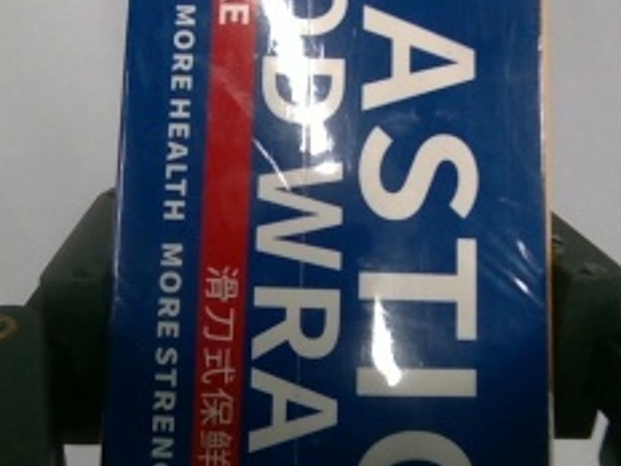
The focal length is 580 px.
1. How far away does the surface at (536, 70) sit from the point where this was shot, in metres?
Roughly 0.076 m.
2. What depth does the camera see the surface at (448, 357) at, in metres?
0.072 m, roughly.
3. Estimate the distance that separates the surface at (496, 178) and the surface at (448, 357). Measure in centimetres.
About 2.3 cm apart.
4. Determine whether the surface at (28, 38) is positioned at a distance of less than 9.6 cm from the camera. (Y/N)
N
